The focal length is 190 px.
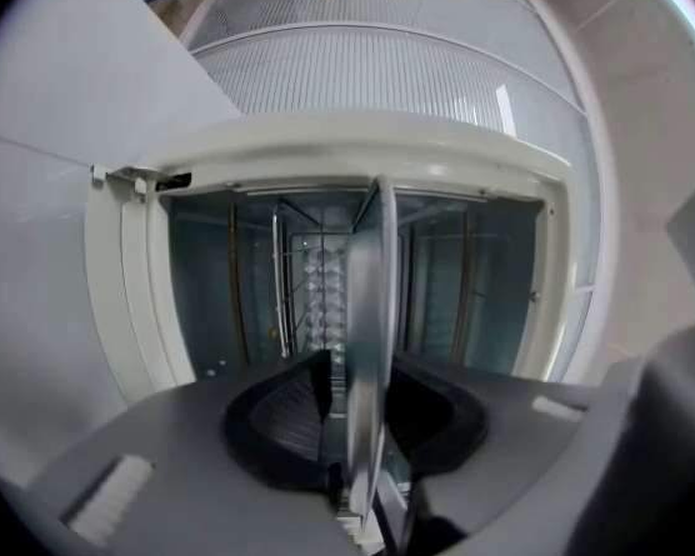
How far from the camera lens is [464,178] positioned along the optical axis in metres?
0.066

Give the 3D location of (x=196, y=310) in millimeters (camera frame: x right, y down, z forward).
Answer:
(-105, 25, 111)

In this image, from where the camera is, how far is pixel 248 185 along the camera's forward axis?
73 mm

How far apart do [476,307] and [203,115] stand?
290 mm

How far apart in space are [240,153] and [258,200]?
0.183 ft

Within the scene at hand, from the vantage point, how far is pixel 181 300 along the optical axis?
0.093m

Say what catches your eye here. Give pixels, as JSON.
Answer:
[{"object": "baking tray", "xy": [366, 280]}]

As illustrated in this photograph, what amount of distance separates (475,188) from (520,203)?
3.9 centimetres

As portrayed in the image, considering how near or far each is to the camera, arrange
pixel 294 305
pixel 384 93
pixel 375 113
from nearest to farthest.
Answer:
pixel 375 113 → pixel 294 305 → pixel 384 93

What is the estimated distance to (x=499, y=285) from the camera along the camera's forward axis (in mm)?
108

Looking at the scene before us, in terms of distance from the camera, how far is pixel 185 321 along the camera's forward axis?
9.5 cm

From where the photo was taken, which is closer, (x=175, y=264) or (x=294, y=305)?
(x=175, y=264)

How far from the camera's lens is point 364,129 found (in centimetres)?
5.8

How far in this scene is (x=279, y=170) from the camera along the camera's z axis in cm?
6.5

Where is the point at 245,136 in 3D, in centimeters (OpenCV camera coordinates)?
(-4.0, -5.4, 5.6)

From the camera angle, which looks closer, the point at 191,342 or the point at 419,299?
the point at 191,342

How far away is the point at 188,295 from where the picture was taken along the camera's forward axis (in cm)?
10.0

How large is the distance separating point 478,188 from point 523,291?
72 mm
